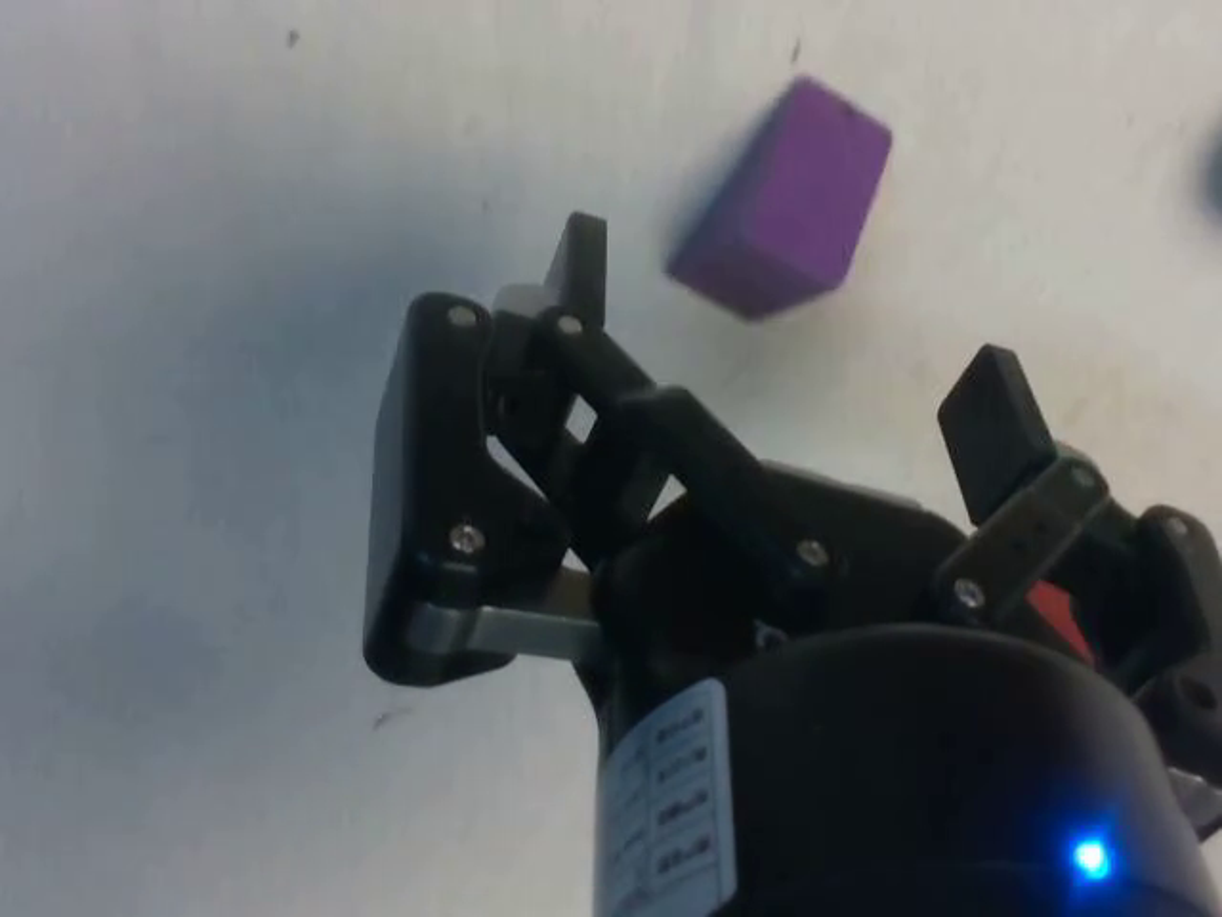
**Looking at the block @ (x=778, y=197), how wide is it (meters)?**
Close to 0.036 m.

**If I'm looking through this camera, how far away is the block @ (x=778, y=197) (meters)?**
The camera is 0.261 m from the block @ (x=778, y=197).

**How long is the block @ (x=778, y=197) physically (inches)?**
About 2.2 in.

